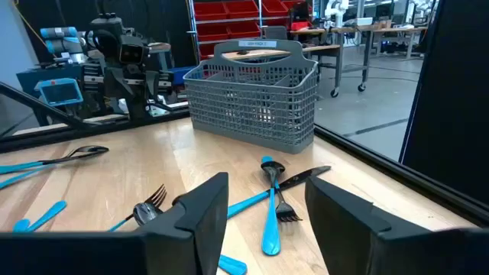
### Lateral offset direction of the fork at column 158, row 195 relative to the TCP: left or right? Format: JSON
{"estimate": "left"}

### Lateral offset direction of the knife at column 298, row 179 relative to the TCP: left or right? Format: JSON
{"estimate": "right"}

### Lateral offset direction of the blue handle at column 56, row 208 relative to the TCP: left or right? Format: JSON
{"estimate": "left"}

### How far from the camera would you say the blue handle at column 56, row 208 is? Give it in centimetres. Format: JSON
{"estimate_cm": 37.5}

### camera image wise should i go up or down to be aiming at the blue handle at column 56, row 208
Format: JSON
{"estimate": "down"}

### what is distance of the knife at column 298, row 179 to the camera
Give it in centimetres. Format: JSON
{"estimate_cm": 39.9}

